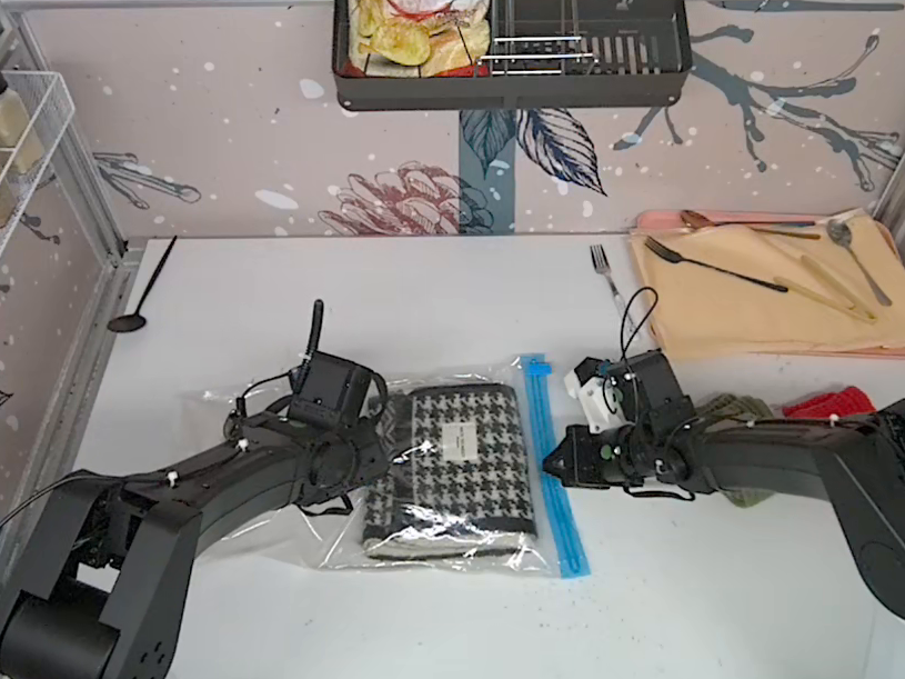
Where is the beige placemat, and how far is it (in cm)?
(828, 281), 117.2 cm
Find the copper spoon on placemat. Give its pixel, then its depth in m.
(692, 220), 1.242 m
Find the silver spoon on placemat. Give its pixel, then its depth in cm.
(840, 231), 122.9 cm
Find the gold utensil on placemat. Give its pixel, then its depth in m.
(846, 300), 1.152 m
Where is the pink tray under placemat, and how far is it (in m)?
(645, 226), 1.254 m
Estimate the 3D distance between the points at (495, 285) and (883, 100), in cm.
59.9
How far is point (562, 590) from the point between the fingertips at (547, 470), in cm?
15.0
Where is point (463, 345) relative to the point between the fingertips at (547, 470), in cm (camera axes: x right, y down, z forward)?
-10.2, -14.8, 10.9
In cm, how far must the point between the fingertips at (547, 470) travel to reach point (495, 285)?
32.0
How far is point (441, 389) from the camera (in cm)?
102.0
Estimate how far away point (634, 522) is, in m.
0.93
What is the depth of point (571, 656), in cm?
85.8
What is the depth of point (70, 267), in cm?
118.6
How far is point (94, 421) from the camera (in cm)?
104.1
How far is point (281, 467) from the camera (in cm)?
64.6
